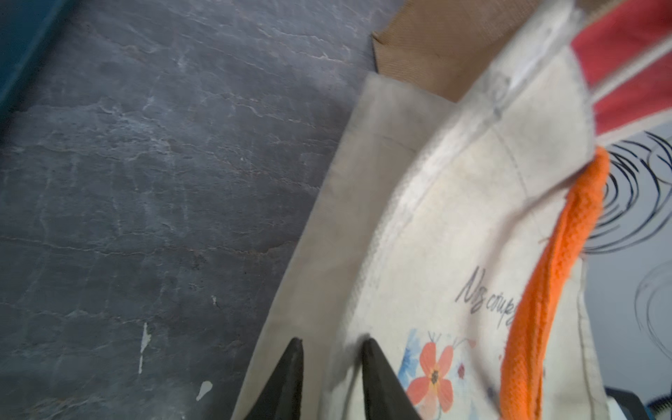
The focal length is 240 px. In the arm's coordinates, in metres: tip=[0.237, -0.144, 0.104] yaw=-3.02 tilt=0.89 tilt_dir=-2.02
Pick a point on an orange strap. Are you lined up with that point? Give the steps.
Orange strap: pixel (533, 350)
Where the gripper would land if it went straight down: (334, 344)
Error right in the picture ≈ 0.110 m
Error up in the picture ≈ -0.012 m
Picture right, in the arm's axes = (cos(yaw), sin(yaw)) = (cos(-3.02), sin(-3.02)) = (-0.993, -0.121)
Picture up, in the arm's axes = (-sin(yaw), cos(yaw)) = (0.121, -0.993)
Move = error right * picture right + error up * picture up = 0.110 * (-0.993, -0.121) + (-0.012) * (0.121, -0.993) = (-0.111, -0.001) m
New position = tip + move = (0.237, -0.144) + (-0.111, -0.001) = (0.126, -0.145) m
Length of the move = sqrt((-0.111)^2 + (-0.001)^2) = 0.111 m
Lined up (within 0.02 m)? 0.111 >= 0.02, so no
